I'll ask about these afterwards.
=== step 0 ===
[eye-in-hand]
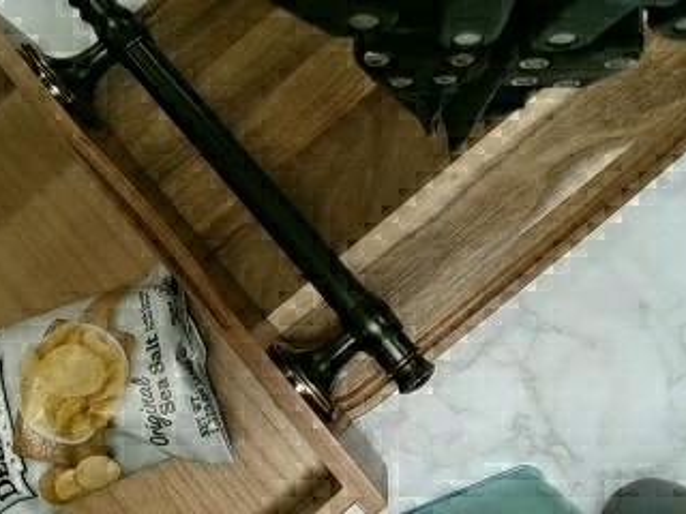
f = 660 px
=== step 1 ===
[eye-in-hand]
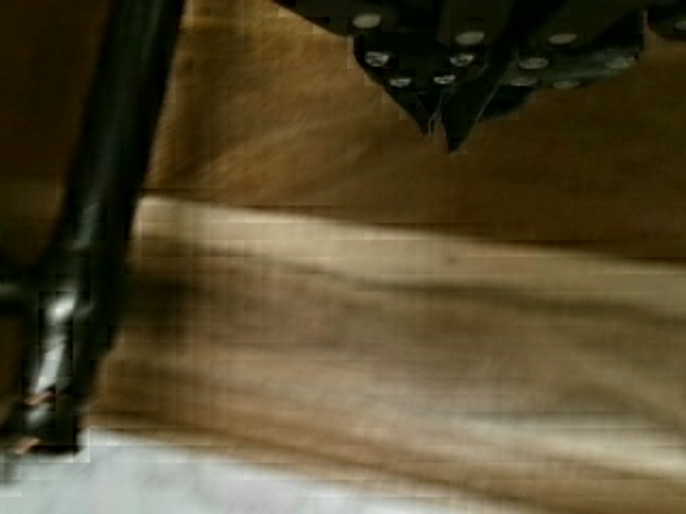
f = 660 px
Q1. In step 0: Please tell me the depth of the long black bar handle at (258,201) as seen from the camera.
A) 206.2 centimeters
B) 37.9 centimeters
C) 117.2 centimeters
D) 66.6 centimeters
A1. B

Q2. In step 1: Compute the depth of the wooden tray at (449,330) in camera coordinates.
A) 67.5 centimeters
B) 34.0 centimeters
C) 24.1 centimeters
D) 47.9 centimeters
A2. C

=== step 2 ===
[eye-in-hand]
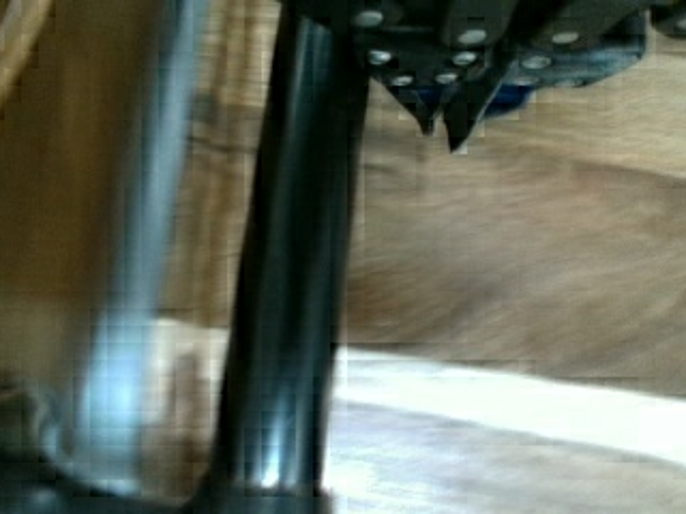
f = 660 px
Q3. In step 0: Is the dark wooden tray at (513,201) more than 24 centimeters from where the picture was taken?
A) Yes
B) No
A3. A

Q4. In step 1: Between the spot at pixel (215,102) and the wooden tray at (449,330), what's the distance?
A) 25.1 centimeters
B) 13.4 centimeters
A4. B

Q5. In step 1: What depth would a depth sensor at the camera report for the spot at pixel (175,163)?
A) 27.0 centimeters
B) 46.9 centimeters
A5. A

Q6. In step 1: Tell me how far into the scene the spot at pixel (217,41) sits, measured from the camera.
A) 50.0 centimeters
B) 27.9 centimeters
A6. B

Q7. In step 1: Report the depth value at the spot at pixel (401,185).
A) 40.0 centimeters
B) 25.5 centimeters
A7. B

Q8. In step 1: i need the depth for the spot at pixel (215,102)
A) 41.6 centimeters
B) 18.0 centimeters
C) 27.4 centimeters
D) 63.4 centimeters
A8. C

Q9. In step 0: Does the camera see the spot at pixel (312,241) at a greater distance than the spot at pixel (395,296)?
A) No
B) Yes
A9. A

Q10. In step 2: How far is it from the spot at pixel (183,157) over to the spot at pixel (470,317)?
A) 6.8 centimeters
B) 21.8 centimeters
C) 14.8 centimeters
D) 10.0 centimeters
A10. D

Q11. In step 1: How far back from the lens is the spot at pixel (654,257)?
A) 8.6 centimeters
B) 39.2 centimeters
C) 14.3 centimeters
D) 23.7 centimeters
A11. D

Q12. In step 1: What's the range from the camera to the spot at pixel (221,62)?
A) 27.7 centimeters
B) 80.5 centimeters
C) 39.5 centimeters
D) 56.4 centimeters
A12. A

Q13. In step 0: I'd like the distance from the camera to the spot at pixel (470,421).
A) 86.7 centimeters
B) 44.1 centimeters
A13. B

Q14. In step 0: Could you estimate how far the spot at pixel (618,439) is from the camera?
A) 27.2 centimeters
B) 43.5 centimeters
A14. B

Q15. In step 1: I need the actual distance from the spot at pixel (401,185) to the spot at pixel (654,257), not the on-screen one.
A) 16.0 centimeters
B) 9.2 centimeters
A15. B

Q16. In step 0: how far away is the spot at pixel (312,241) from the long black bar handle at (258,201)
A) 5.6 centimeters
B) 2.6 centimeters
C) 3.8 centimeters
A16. C

